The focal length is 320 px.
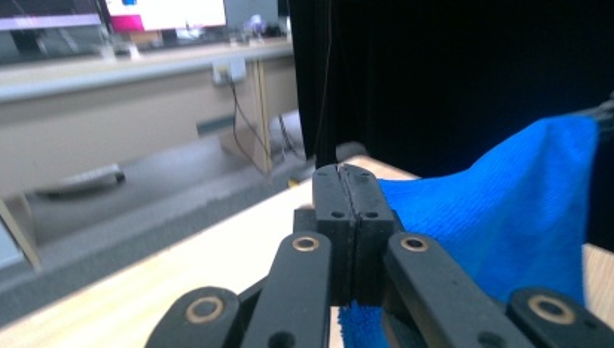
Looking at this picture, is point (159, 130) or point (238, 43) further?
point (238, 43)

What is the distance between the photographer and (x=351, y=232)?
8.2 cm

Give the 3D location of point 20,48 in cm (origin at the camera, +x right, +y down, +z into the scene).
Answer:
(-127.7, -56.0, 143.2)

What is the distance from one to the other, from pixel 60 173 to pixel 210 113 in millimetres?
680

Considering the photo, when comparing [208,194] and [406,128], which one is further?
[208,194]

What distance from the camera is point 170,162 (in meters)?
2.085

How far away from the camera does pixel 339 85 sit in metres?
1.637

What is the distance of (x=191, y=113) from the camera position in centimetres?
156.4

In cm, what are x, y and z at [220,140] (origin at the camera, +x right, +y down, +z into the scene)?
(-61.8, -24.0, 231.7)

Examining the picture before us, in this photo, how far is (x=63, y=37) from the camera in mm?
1515

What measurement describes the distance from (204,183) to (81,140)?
0.679 meters

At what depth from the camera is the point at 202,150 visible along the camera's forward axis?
2.245m

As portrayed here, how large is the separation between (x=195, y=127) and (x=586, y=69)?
5.037 ft

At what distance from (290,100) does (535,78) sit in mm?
1238

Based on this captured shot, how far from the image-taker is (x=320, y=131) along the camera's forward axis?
1702mm

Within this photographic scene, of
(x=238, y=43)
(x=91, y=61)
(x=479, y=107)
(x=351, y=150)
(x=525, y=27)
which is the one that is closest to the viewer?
(x=525, y=27)

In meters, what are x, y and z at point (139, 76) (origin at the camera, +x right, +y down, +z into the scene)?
(-0.696, -0.404, 1.332)

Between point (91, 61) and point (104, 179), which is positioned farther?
point (104, 179)

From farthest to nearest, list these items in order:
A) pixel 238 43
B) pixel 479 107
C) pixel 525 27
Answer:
1. pixel 238 43
2. pixel 479 107
3. pixel 525 27

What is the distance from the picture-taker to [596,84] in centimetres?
94.5

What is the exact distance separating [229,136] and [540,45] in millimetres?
1716

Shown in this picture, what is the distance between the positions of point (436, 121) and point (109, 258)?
1.507 meters

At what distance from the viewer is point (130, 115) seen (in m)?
1.381
